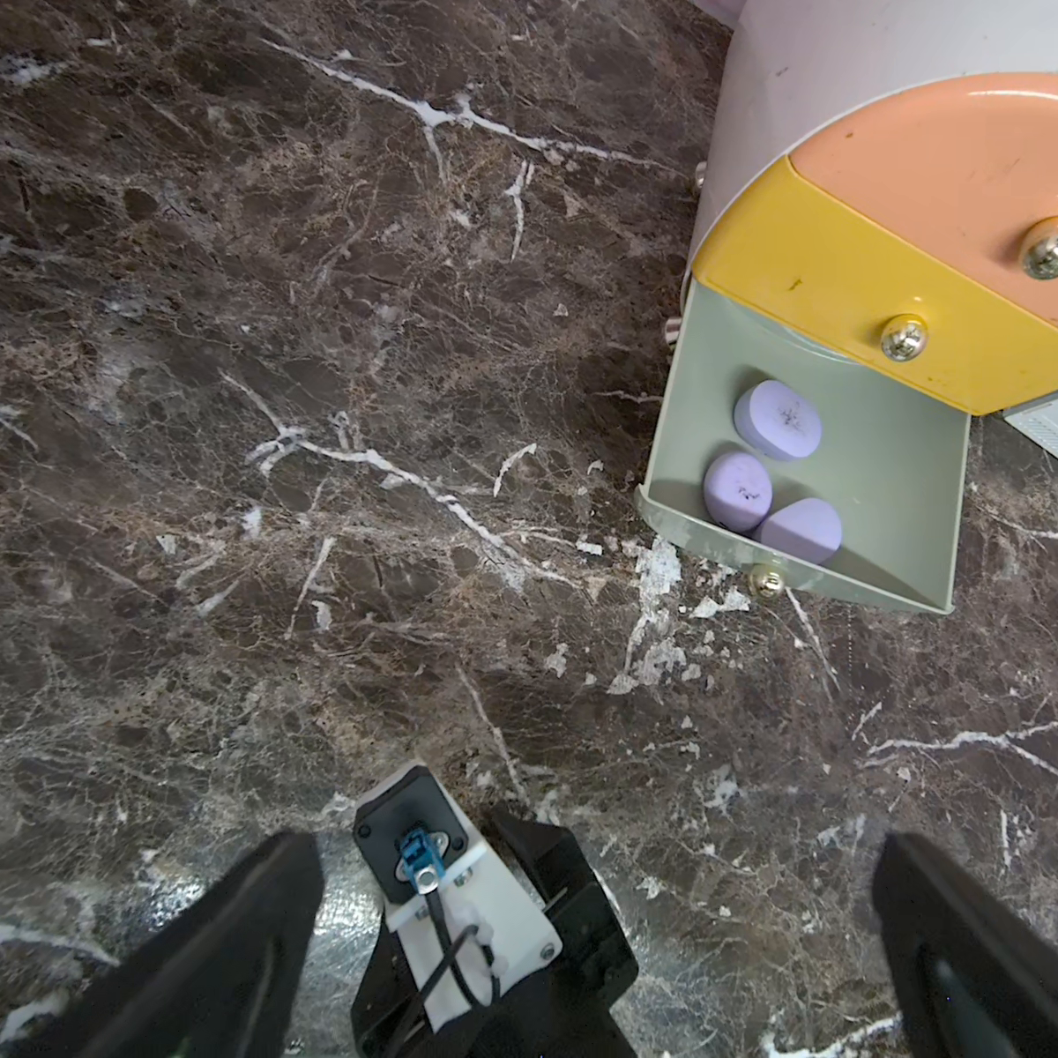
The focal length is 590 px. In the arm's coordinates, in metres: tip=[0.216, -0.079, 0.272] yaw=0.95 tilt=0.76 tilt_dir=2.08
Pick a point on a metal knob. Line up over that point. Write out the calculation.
Metal knob: pixel (1053, 244)
Spot straight below the gripper: (424, 717)
Error right in the picture ~ 0.214 m
Error up in the picture ~ 0.184 m
Picture right, in the arm's axes = (cos(yaw), sin(yaw)) = (cos(0.95), sin(0.95)) = (0.582, 0.813)
Picture up, in the arm's axes = (-sin(yaw), cos(yaw)) = (-0.813, 0.582)
Move = error right * picture right + error up * picture up = 0.214 * (0.582, 0.813) + 0.184 * (-0.813, 0.582) = (-0.025, 0.281) m
New position = tip + move = (0.216, -0.079) + (-0.025, 0.281) = (0.191, 0.202) m
Length of the move = sqrt((-0.025)**2 + 0.281**2) = 0.282 m
Already lined up (within 0.02 m)? 0.282 >= 0.02, so no
